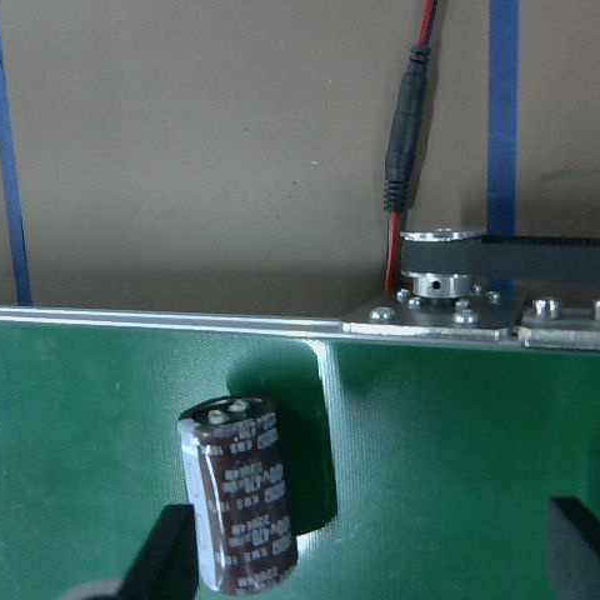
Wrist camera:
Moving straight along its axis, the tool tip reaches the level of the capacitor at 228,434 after 0.008 m.
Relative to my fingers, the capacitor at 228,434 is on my left.
